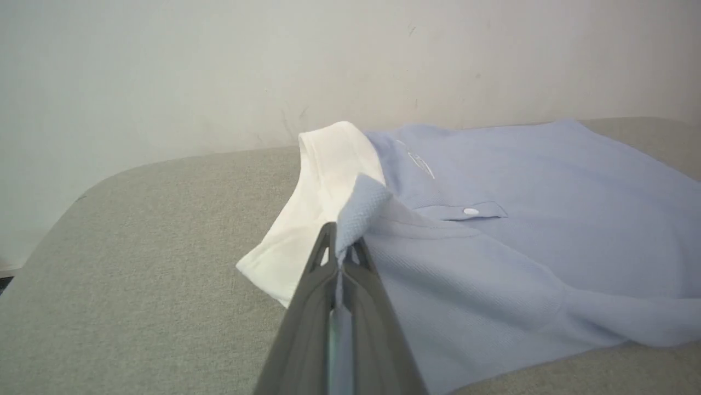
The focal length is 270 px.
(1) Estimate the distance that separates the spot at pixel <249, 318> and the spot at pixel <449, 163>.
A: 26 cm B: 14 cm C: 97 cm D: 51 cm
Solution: A
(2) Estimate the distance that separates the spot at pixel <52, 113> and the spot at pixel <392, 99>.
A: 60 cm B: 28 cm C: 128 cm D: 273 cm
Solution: A
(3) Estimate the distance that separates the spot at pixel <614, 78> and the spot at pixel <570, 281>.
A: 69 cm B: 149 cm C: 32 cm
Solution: A
